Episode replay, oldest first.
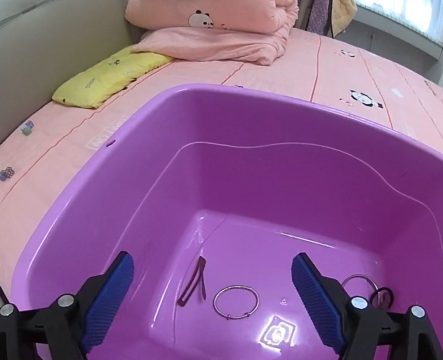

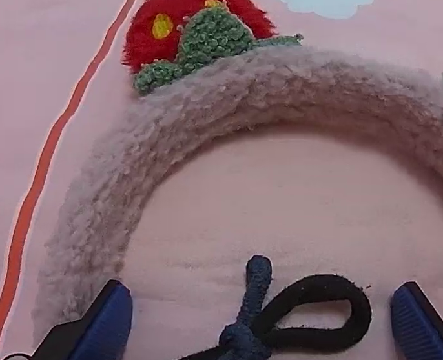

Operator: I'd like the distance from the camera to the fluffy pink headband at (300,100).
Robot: 12.6 cm
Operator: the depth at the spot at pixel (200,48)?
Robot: 12.0 cm
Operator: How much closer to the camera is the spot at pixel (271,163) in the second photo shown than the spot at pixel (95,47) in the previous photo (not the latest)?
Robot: 54.8 cm
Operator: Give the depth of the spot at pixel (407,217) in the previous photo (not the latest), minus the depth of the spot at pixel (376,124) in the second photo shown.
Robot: 9.6 cm
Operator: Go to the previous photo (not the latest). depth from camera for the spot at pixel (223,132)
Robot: 24.3 cm
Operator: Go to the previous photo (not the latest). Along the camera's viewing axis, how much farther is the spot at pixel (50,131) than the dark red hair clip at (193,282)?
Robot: 23.0 cm
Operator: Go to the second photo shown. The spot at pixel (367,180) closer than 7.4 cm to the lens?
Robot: no
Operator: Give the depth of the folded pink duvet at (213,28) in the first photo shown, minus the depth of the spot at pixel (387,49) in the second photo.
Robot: 54.4 cm
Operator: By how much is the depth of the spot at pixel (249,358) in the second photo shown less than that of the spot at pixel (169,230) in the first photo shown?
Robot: 16.8 cm
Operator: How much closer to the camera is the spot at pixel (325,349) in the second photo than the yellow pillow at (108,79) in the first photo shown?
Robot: 50.9 cm
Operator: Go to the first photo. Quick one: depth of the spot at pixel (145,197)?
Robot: 20.4 cm
